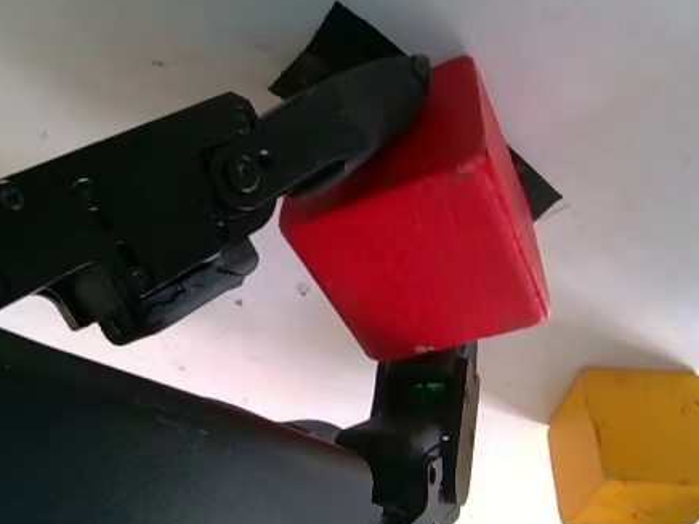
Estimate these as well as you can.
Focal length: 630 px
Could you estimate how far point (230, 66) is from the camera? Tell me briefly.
In this image, the depth of point (230, 66) is roughly 16.0 centimetres.
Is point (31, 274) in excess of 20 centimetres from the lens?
no
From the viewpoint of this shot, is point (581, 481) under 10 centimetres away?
no
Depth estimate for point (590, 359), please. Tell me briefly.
The camera sees point (590, 359) at a depth of 23.9 centimetres.
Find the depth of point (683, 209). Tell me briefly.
Relative to the camera, point (683, 209) sits at a depth of 18.5 centimetres.
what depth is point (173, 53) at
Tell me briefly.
The distance from the camera to point (173, 53) is 15.9 centimetres.
